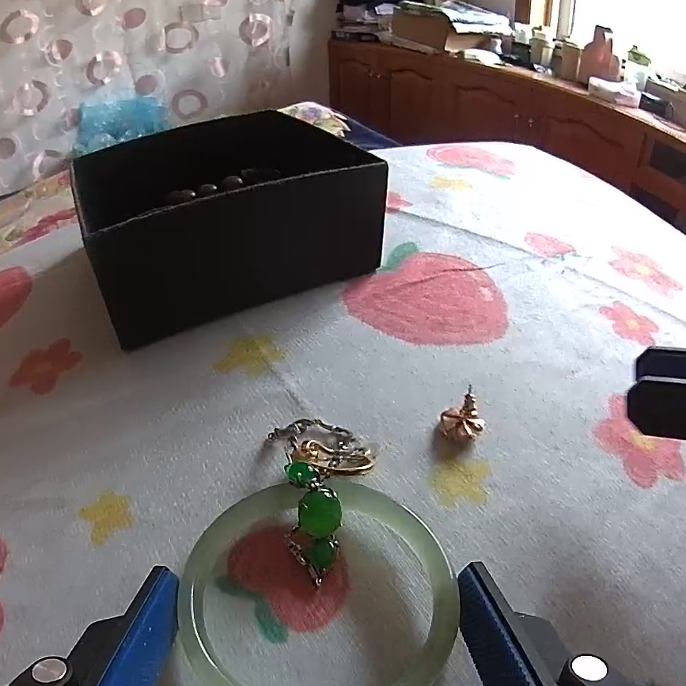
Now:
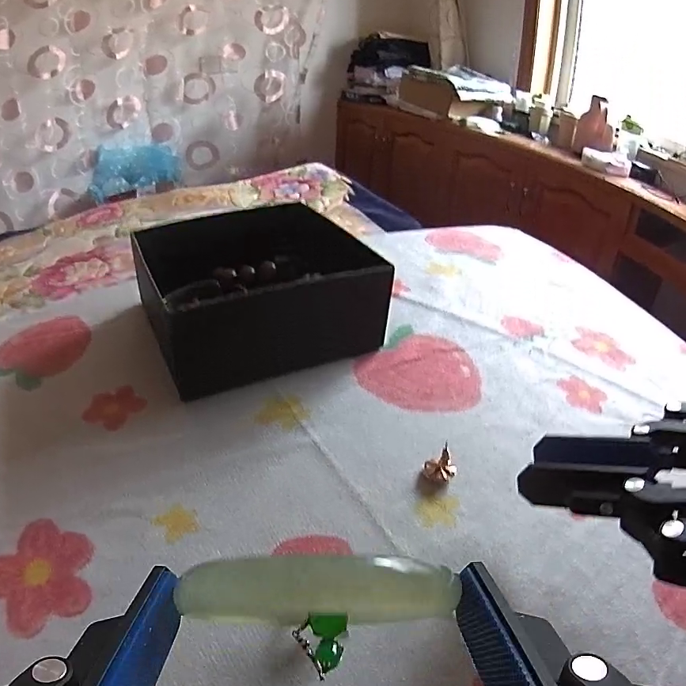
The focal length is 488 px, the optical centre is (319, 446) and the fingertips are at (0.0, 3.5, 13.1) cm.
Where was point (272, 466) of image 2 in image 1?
[232, 429]
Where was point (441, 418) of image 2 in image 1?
[460, 353]
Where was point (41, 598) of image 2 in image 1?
out of view
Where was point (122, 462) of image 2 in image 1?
[49, 436]
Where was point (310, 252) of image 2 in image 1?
[285, 163]
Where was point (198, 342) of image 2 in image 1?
[136, 268]
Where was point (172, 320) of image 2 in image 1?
[98, 242]
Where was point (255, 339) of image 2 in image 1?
[209, 262]
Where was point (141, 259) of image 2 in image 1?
[77, 185]
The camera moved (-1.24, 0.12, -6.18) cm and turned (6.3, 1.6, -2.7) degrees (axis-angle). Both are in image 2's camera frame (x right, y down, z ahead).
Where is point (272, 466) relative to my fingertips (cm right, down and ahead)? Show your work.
In image 1: (232, 429)
Lens distortion: small
With the camera's turn undone = (232, 429) rotated by (-6.3, -1.6, 2.7) degrees = (217, 478)
Shift in x = 217 − 272 = -55 px
Pixels from centre = 217 − 319 = -102 px
Depth = (focal length × move right − pixels from centre × move ahead) / shift = (488 × (-1.24) − (-102) × (-6.18)) / (-55) = (-605.12 − 630.36) / (-55) = -1235.48 / (-55) = 22.5 cm
Right of the camera = (x − centre x) × depth / focal length = (272 − 319) × 22.5 / 488 = -2.2 cm
Down from the camera = (y − centre y) × depth / focal length = (466 − 446) × 22.5 / 488 = 0.9 cm
Offset = (right, down, depth) − fingertips = (-2.2, 0.9, 22.5) − (0.0, 3.5, 13.1) = (-2.2, -2.6, 9.4) cm
Between the fingers? no
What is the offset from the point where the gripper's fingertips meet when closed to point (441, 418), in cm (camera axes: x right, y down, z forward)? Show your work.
In image 1: (460, 353)
Lens distortion: small
With the camera's turn undone = (460, 353) rotated by (-6.3, -1.6, 2.7) degrees = (446, 414)
Shift in x = 446 − 441 = 5 px, too small to triangulate
Depth by eye ≈ 25.6 cm
Right of the camera ≈ 6.6 cm
Down from the camera ≈ -1.5 cm
Offset = (right, down, depth) − fingertips = (6.6, -1.5, 25.6) − (0.0, 3.5, 13.1) = (6.6, -5.0, 12.5) cm
Between the fingers? no
